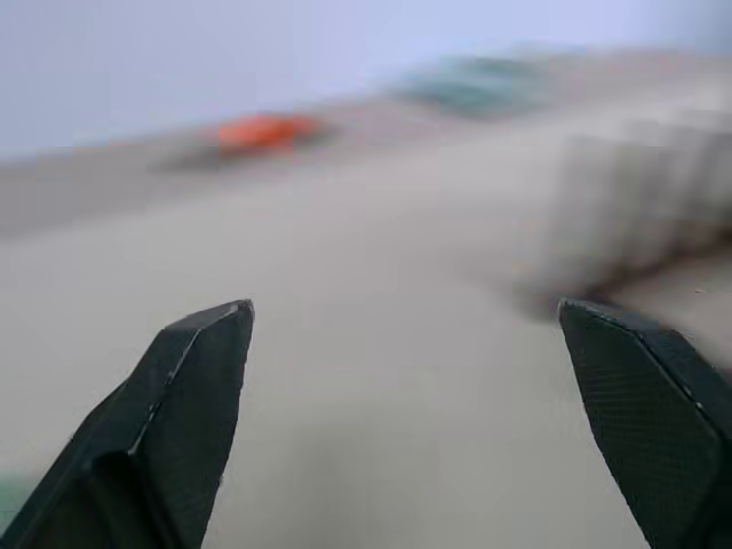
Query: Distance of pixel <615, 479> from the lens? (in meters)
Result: 0.080 meters.
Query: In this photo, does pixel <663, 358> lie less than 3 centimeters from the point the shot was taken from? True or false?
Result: False.
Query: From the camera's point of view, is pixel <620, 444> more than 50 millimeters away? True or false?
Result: True.
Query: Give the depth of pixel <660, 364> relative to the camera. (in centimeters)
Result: 6.8 centimeters.
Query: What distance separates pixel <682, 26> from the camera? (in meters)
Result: 0.864 meters.
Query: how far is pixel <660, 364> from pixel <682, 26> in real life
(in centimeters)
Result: 109.7 centimeters.
